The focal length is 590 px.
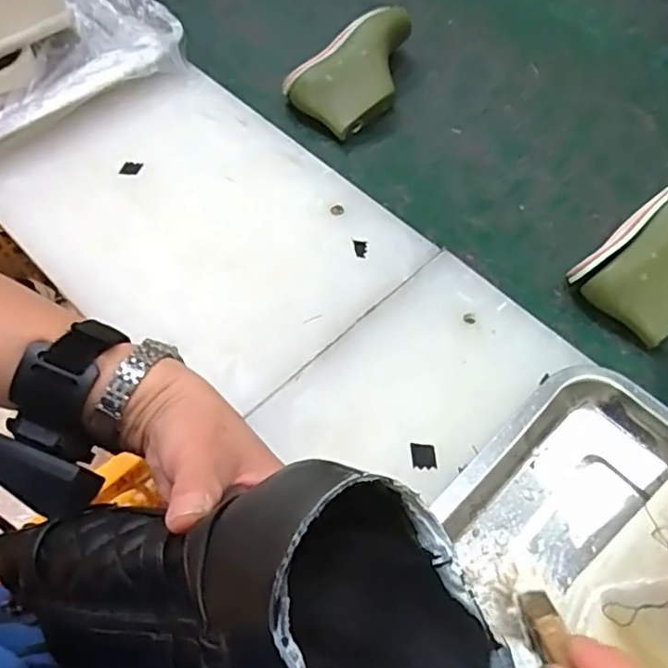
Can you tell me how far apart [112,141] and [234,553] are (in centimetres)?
46.7

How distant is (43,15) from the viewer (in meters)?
0.587

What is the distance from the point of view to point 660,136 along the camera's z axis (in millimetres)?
613

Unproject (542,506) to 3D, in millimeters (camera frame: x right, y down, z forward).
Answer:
(136, 113, 382)

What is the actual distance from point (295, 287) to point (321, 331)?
0.045 m

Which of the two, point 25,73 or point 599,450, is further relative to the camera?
point 25,73

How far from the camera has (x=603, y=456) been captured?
397mm

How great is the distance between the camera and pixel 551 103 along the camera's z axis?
62.4 cm

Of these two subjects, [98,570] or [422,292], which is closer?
[98,570]

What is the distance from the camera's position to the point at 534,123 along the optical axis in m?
0.619

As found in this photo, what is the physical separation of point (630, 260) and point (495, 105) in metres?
0.249

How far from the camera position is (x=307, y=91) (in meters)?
0.602

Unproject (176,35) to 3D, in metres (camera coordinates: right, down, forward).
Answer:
(-0.155, -0.293, 0.594)

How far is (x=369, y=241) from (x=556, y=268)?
179 millimetres

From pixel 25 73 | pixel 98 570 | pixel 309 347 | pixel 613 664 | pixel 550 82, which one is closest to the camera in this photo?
pixel 613 664

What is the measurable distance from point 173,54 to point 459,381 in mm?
420

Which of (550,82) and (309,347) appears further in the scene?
(550,82)

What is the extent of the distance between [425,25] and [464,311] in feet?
1.414

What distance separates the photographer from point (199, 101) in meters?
0.578

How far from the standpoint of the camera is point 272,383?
0.433 meters

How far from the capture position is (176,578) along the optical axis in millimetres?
211

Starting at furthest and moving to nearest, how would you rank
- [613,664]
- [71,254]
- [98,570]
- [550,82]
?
[550,82], [71,254], [98,570], [613,664]

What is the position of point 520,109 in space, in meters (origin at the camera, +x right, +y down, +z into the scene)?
(0.199, -0.239, 0.631)
